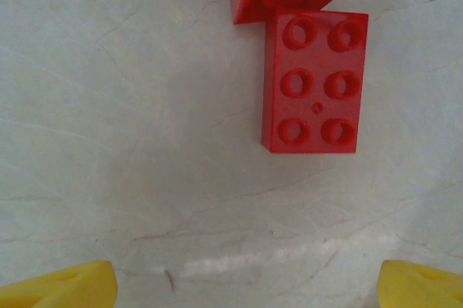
Question: Depth to the red six-stud brick at 315,82, please. Use millimeters.
Answer: The camera is 103 mm from the red six-stud brick at 315,82.

Question: From the wrist camera, does the red six-stud brick at 315,82 show up left or right of the gripper?
Answer: It's right for the red six-stud brick at 315,82.

Question: To point my fingers straight at the red six-stud brick at 315,82, up or down in my image?
Answer: The gripper should go up.

